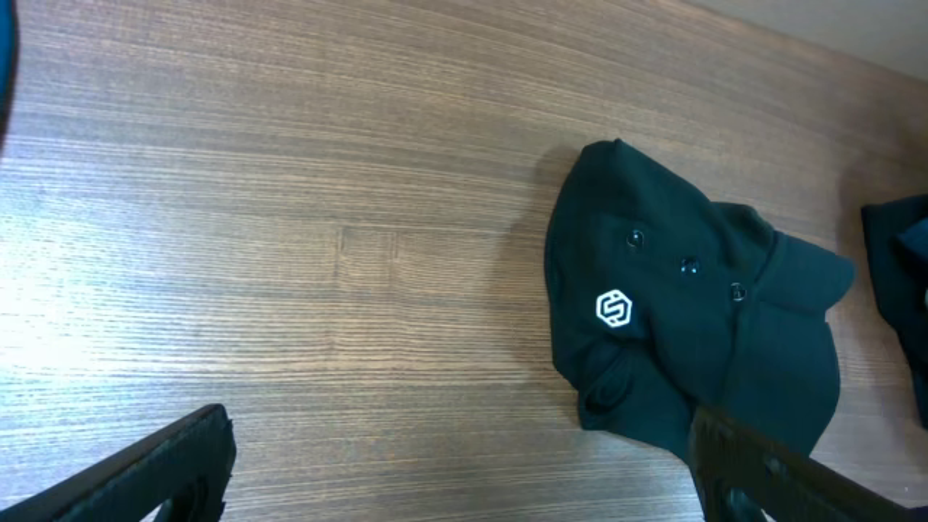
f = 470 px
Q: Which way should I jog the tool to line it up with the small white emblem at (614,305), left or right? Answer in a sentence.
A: Relative to my fingers, the small white emblem at (614,305) is on my right.
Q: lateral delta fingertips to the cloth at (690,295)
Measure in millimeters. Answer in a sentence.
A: Seen from the wrist camera, the cloth at (690,295) is offset from the fingertips by 149 mm right.
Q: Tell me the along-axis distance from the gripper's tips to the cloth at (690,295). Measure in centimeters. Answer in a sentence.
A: To be level with the cloth at (690,295), the gripper must still advance 19.8 cm.
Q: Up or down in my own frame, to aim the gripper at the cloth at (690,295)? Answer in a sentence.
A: In the gripper's frame, the vertical direction toward the cloth at (690,295) is down.
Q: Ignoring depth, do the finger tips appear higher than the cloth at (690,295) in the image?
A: No.
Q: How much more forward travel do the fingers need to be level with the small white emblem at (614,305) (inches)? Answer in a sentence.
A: Along where the gripper points, the separation between its tips and the small white emblem at (614,305) is 7.6 in.
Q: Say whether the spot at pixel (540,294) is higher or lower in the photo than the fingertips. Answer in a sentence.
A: In the photo, the spot at pixel (540,294) appears higher than the fingertips.
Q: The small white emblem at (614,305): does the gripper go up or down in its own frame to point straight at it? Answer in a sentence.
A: In the end effector's frame, the vertical direction toward the small white emblem at (614,305) is down.
